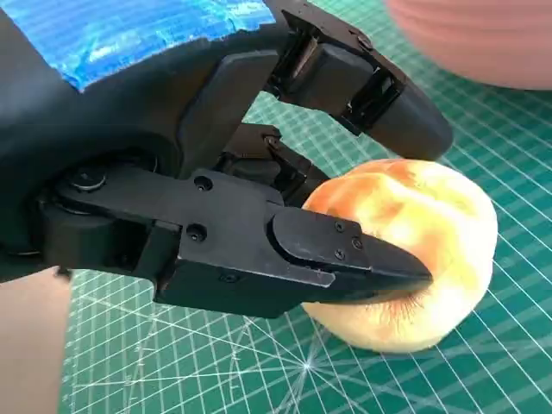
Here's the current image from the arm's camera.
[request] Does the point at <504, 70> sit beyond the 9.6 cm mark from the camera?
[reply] Yes
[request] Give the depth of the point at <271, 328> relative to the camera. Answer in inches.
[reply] The camera is 5.9 in from the point at <271, 328>.
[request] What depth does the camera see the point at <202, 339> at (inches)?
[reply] 6.2 in from the camera.
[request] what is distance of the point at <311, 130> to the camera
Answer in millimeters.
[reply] Somewhere near 216 mm.
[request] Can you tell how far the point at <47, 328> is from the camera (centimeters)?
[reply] It's 19.9 cm away.
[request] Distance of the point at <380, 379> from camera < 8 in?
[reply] Yes
